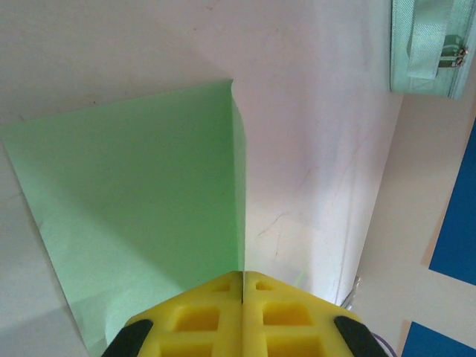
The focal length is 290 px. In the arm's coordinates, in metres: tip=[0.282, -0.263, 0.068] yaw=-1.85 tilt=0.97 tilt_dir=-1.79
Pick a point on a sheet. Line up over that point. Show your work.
Sheet: at (141, 216)
Going straight down, the gripper lands at: (140, 237)
Gap right in the picture ≈ 0.002 m
Gap up in the picture ≈ 0.009 m
Picture right, in the arm's axes = (cos(yaw), sin(yaw)) = (cos(-1.85), sin(-1.85)) = (-0.276, -0.961)
Picture up, in the arm's axes = (-sin(yaw), cos(yaw)) = (0.961, -0.276)
Move = gap right × picture right + gap up × picture up = 0.002 × (-0.276, -0.961) + 0.009 × (0.961, -0.276) = (0.008, -0.004) m
New position = tip + move = (0.282, -0.263) + (0.008, -0.004) = (0.290, -0.267) m
Distance to move = √(0.008² + (-0.004)²) = 0.009 m
Lined up already (within 0.02 m)? 0.009 < 0.02, so yes
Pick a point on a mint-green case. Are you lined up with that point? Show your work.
Mint-green case: at (431, 44)
Going straight down, the gripper lands at: (140, 237)
Gap right in the picture ≈ 0.386 m
Gap up in the picture ≈ 0.077 m
Picture right, in the arm's axes = (cos(yaw), sin(yaw)) = (cos(-1.85), sin(-1.85)) = (-0.276, -0.961)
Picture up, in the arm's axes = (-sin(yaw), cos(yaw)) = (0.961, -0.276)
Move = gap right × picture right + gap up × picture up = 0.386 × (-0.276, -0.961) + 0.077 × (0.961, -0.276) = (-0.033, -0.392) m
New position = tip + move = (0.282, -0.263) + (-0.033, -0.392) = (0.249, -0.655) m
Distance to move = √((-0.033)² + (-0.392)²) = 0.393 m
Lined up (within 0.02 m)? 0.393 ≥ 0.02, so no
